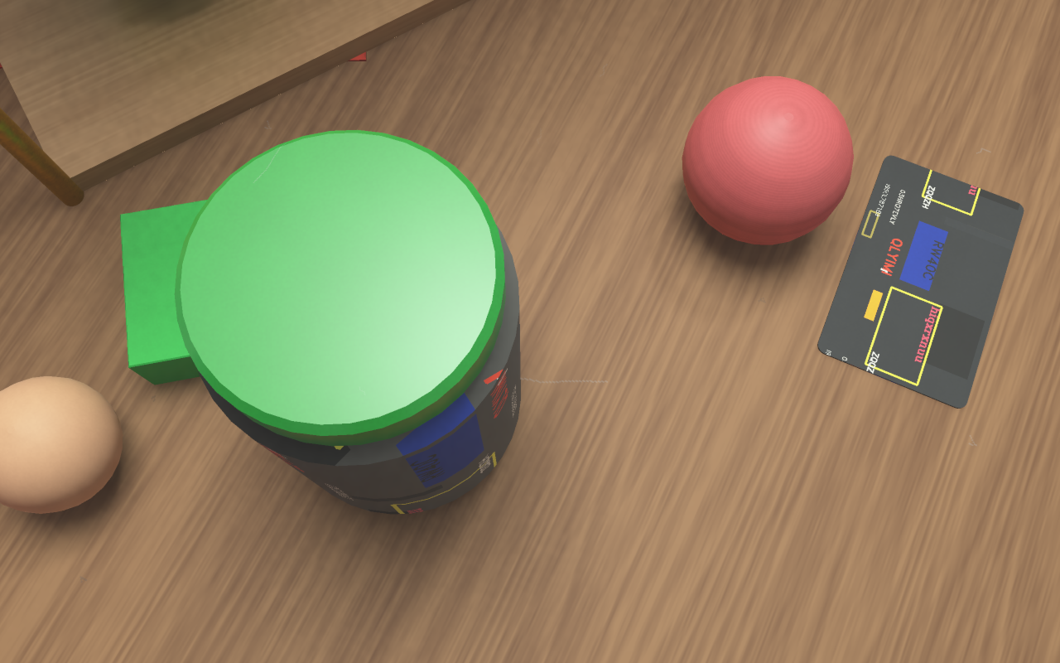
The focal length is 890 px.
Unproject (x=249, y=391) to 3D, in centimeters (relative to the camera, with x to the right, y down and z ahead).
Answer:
(-6.0, 1.3, 19.0)

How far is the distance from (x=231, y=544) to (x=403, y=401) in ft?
0.449

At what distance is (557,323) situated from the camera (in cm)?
31.8

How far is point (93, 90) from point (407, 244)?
7.98 inches

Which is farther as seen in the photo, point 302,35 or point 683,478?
point 302,35

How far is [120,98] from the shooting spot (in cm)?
33.3

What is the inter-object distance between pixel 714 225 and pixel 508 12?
128mm

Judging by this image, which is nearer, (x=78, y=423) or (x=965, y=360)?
(x=78, y=423)

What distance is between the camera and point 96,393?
28.4 cm

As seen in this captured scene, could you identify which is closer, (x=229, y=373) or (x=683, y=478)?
(x=229, y=373)

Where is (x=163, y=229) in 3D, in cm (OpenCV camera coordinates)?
(-12.5, -3.5, 30.4)

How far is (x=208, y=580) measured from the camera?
28.9 centimetres

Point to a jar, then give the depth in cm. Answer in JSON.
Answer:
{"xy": [357, 317], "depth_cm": 19.6}

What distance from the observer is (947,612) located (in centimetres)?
28.7

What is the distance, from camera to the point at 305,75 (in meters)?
0.344

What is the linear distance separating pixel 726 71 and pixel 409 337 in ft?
0.706

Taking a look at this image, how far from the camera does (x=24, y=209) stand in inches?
13.02

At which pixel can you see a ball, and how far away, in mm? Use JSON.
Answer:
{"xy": [55, 444], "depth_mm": 264}

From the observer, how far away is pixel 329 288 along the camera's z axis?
0.648 feet
